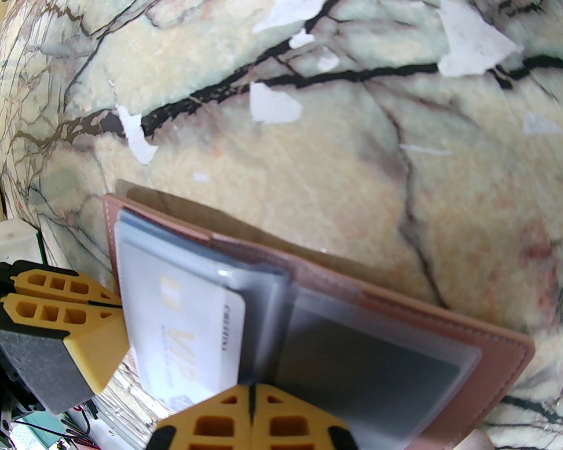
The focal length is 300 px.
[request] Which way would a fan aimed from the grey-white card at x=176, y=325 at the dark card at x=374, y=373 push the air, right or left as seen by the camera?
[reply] right
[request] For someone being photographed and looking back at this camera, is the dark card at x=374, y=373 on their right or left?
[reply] left
